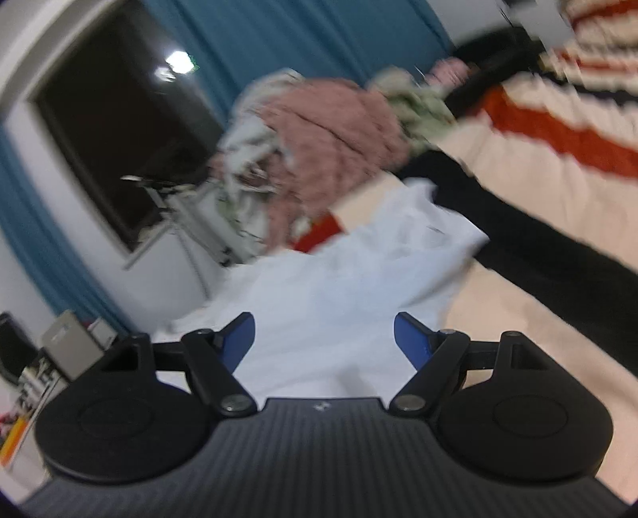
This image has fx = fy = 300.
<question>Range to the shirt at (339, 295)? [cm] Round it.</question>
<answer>That's 32cm.</answer>
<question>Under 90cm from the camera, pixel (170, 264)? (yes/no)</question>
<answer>no</answer>
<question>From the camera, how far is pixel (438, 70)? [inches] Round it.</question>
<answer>46in.</answer>
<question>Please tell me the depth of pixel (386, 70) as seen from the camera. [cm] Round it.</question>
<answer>Pixel (386, 70) sits about 138cm away.</answer>
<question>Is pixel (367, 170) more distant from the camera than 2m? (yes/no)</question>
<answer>no</answer>
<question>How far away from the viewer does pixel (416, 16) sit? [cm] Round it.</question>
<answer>Somewhere near 129cm.</answer>
